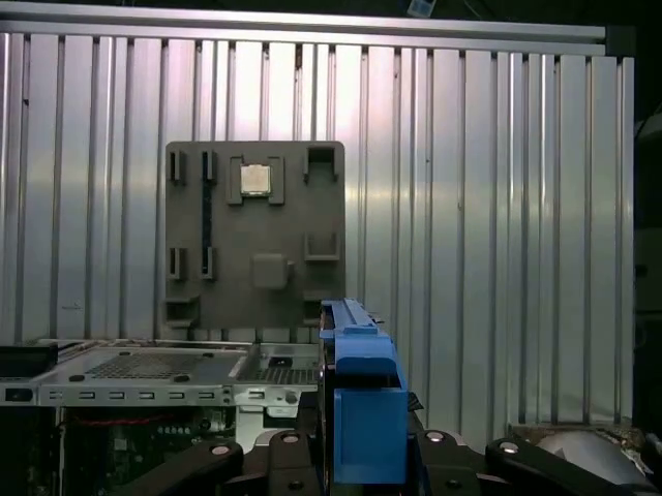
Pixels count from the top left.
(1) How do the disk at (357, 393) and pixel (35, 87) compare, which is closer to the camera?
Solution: disk at (357, 393)
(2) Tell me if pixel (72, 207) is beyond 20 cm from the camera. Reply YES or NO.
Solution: YES.
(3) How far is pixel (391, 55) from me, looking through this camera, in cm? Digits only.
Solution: 49.7
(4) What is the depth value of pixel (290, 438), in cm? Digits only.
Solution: 11.5
